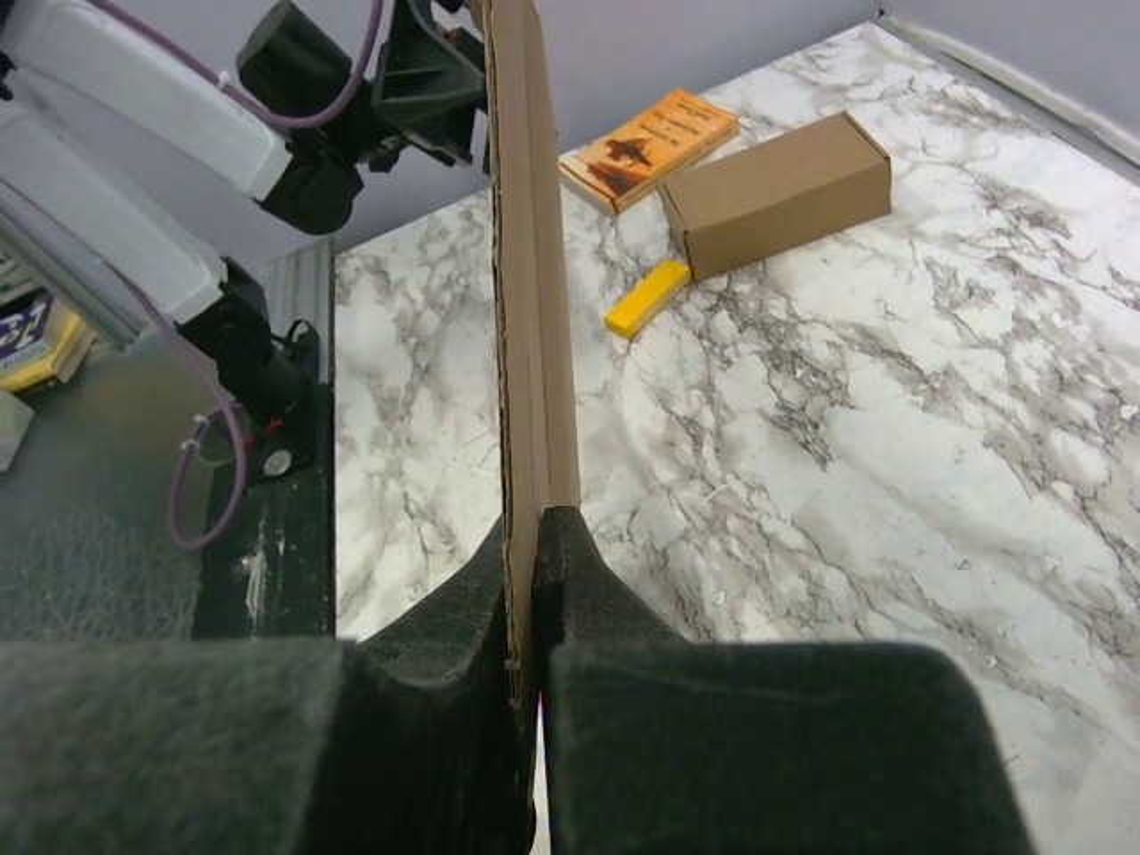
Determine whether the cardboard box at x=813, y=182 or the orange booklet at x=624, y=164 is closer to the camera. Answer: I'd say the cardboard box.
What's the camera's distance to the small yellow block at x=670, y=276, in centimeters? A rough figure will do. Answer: Roughly 63 centimeters from the viewpoint.
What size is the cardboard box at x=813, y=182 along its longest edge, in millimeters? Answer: 186 millimeters, roughly.
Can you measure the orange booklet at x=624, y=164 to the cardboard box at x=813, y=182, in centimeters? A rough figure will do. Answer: Around 23 centimeters.
